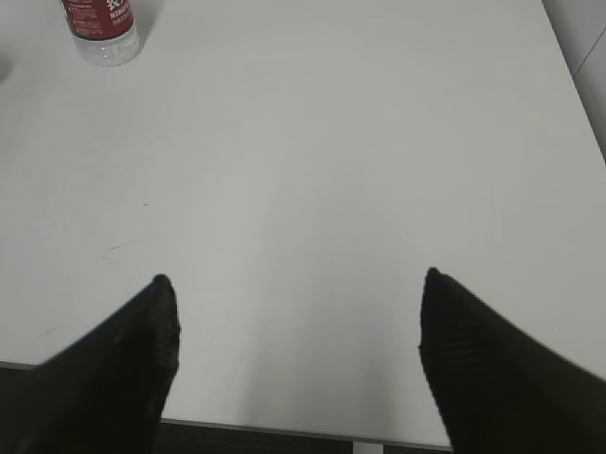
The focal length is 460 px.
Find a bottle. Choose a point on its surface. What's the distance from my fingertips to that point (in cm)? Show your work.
Where the fingertips would meet: at (300, 307), depth ≈ 12.1 cm
Bottle: at (101, 24), depth ≈ 45.7 cm
Ahead = object depth − fingertip depth = 45.7 − 12.1 = 33.6 cm
Right of the fingertips ≈ -19.7 cm
Down from the fingertips ≈ -20.7 cm
Total distance = √(ahead² + right² + down²) = √(33.6² + (-19.7)² + (-20.7)²) = 44.1 cm
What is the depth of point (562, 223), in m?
0.412
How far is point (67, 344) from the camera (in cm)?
32.1
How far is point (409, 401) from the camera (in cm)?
31.6
